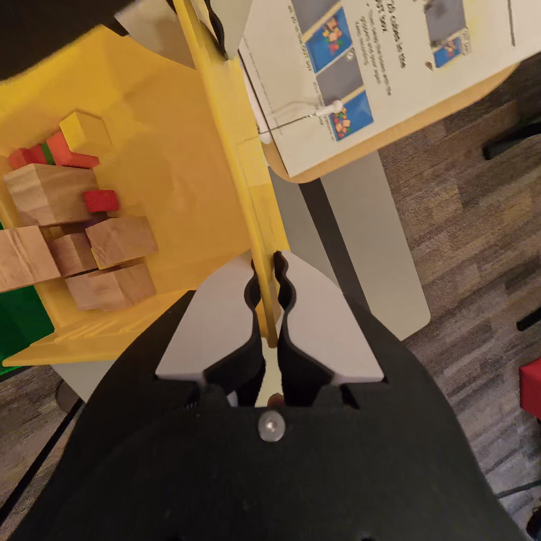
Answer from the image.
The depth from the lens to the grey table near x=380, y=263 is 52.9 cm.
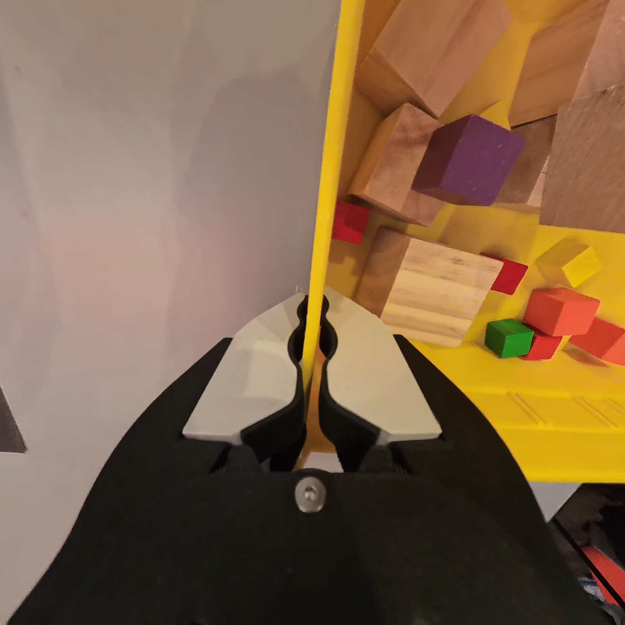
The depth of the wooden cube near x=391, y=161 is 11.8 cm.
